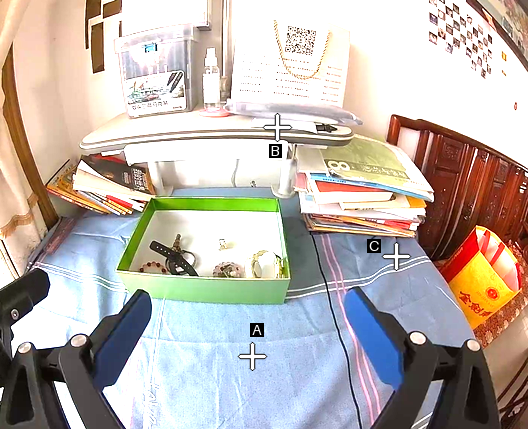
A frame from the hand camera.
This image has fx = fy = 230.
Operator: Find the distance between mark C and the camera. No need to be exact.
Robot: The z-distance from the camera to mark C is 45 cm.
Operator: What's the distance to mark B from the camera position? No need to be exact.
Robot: The camera is separated from mark B by 33 cm.
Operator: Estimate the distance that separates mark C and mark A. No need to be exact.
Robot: The real-world distance between mark C and mark A is approximately 37 cm.
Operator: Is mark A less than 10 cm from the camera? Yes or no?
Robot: no
